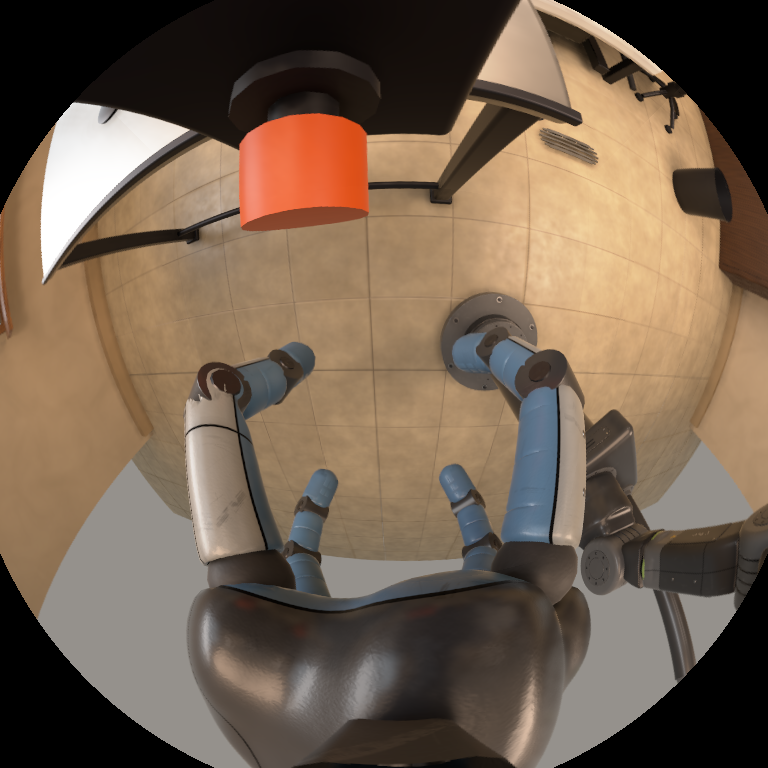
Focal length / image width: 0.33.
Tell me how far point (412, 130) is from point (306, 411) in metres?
1.357

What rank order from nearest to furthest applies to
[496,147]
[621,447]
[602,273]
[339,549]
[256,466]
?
[256,466], [496,147], [621,447], [602,273], [339,549]

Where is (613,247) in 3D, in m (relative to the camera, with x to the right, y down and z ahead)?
(1.178, -0.700, 0.776)

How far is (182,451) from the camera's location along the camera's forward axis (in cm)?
170.8

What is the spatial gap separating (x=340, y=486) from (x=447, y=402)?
989 millimetres

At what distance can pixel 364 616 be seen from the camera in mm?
23

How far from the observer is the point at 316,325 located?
1.115 meters

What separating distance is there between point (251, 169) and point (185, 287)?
58.00 inches

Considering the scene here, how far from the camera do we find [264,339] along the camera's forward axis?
1159mm

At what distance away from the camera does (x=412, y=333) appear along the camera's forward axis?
111.2cm

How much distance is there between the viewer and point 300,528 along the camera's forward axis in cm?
11.8

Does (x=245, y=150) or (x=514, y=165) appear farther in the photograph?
(x=514, y=165)

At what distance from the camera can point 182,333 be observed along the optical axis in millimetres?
1152

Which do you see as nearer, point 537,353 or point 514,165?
point 537,353

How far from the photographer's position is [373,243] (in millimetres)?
924

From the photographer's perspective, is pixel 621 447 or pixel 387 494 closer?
pixel 621 447

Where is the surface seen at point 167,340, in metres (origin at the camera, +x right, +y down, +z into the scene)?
(-1.376, -0.276, 1.177)

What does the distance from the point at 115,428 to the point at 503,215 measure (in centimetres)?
293.9

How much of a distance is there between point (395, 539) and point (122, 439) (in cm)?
265.1

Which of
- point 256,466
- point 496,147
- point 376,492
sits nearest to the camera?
point 256,466

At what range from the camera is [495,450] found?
1445 millimetres

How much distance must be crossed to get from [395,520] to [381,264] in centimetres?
187.8

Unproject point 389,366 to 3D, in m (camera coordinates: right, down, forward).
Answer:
(0.026, -0.083, 1.200)
